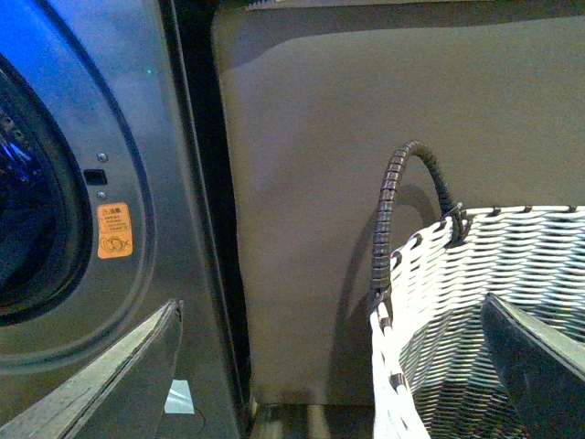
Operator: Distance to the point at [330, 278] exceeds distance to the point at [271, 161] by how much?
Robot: 0.061m
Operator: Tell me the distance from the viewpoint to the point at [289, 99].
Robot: 0.303m
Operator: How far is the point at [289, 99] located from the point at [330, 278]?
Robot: 0.191m
